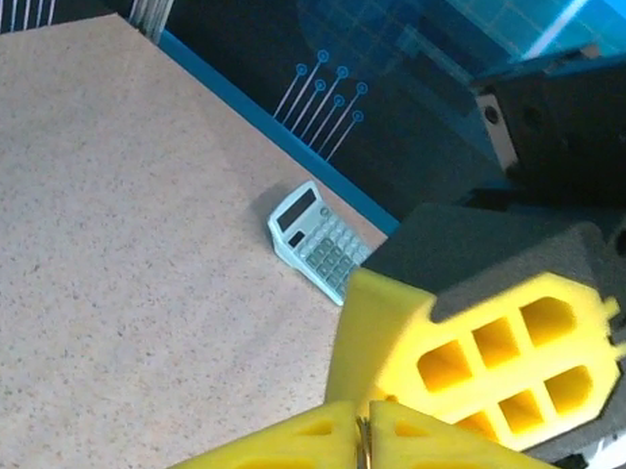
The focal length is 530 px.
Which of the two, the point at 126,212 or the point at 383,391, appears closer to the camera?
the point at 383,391

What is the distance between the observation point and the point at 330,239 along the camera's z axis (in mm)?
682

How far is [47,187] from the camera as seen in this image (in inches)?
22.01

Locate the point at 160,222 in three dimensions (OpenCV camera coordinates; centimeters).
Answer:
(-16.8, -1.3, 59.8)

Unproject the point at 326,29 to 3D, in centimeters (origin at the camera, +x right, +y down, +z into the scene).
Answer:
(2.0, -29.1, 74.5)

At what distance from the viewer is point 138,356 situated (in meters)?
0.488

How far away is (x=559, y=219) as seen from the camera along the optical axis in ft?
0.341

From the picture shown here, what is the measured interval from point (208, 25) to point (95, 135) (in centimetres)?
30.1

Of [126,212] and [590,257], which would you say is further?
[126,212]

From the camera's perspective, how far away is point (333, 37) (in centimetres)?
74.6

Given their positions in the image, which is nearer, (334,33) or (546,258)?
(546,258)

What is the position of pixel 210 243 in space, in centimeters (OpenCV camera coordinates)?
(-11.6, 1.1, 61.3)

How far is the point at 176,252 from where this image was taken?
58.3 cm

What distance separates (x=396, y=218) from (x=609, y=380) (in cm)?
73.3

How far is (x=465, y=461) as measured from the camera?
0.225ft

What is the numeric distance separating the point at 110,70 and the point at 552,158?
2.324 feet

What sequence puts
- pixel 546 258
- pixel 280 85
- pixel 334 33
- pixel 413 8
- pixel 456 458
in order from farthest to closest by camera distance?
pixel 280 85 → pixel 334 33 → pixel 413 8 → pixel 546 258 → pixel 456 458

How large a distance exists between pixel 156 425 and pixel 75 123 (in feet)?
1.211

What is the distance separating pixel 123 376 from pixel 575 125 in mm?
446

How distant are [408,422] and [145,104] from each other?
2.308ft

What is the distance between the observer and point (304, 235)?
0.658 metres

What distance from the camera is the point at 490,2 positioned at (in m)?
0.632

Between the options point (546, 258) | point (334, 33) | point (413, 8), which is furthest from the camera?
point (334, 33)
